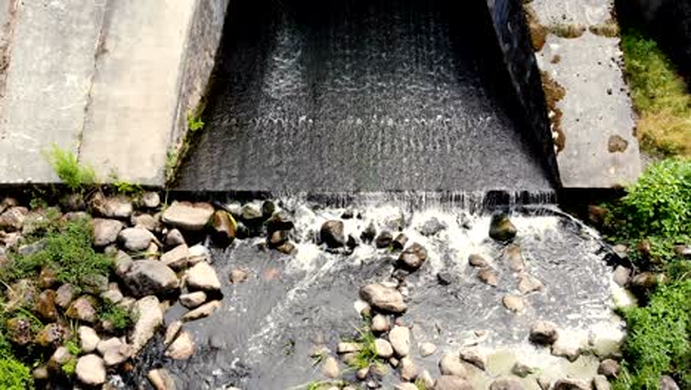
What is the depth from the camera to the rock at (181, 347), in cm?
614.8
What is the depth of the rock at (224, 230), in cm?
685.2
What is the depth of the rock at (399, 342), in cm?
621.1
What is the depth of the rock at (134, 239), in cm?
656.2
